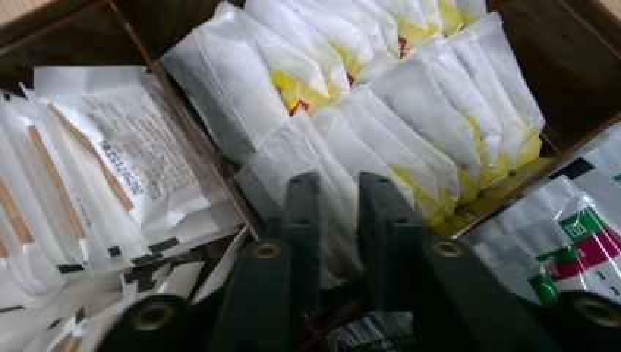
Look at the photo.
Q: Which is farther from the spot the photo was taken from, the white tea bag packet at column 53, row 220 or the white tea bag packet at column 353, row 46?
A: the white tea bag packet at column 353, row 46
